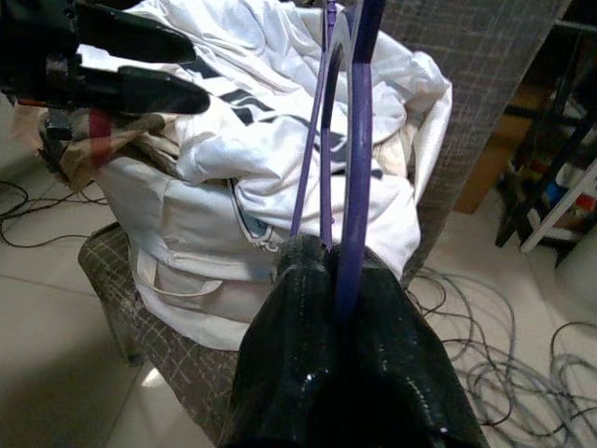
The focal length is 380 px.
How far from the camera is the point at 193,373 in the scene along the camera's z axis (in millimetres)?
490

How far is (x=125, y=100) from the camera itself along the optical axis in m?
0.228

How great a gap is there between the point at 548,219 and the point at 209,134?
128.4 cm

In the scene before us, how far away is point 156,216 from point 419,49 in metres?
0.463

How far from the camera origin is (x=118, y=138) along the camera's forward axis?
1.051 ft

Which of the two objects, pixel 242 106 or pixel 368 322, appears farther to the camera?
pixel 242 106

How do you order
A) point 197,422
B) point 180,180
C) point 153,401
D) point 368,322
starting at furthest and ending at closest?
1. point 153,401
2. point 197,422
3. point 180,180
4. point 368,322

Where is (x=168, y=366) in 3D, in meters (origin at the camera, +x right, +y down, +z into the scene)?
(-0.171, 0.195, 0.500)

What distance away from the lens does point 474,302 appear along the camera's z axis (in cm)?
113.6

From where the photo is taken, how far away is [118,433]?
797 millimetres

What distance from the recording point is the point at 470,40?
1.725 feet

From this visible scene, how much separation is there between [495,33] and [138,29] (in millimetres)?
470

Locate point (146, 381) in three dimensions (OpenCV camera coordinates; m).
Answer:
(-0.348, 0.374, 0.871)

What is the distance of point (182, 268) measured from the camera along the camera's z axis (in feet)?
1.284

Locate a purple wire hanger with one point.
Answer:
(359, 140)

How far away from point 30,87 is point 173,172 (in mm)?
121

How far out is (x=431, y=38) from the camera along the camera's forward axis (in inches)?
21.91
